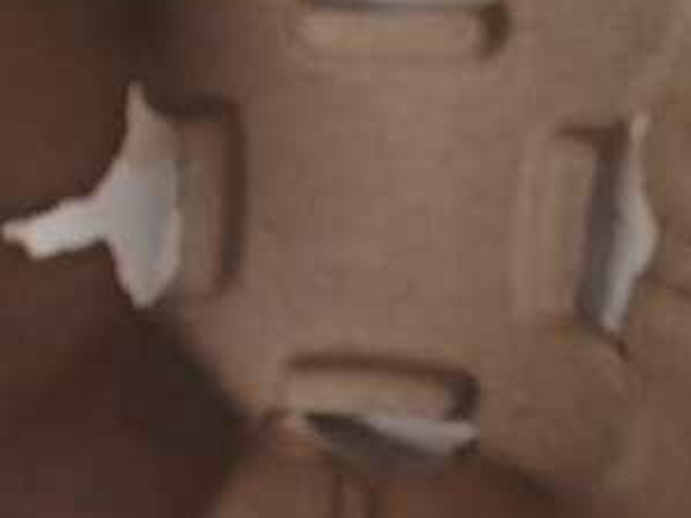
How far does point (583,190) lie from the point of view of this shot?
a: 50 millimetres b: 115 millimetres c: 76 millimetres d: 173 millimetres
b
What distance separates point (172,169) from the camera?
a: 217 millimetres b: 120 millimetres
b
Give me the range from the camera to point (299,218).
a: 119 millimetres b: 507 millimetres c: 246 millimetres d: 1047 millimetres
a
